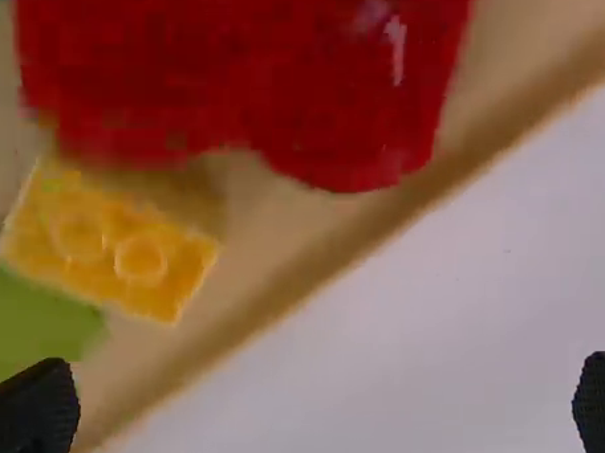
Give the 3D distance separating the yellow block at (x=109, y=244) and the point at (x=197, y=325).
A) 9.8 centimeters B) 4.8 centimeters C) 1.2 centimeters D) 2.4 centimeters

B)

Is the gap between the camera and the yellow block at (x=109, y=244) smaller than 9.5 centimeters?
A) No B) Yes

A)

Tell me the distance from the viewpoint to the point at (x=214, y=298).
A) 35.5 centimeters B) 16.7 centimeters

B)

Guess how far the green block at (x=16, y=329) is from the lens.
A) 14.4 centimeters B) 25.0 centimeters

A)

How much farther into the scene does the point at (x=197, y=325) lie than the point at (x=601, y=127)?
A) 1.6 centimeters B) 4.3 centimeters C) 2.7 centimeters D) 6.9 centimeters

C)

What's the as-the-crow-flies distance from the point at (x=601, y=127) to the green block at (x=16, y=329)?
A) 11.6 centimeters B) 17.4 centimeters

B)

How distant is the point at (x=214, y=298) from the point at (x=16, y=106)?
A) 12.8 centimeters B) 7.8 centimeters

B)

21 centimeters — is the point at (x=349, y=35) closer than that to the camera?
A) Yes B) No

A)

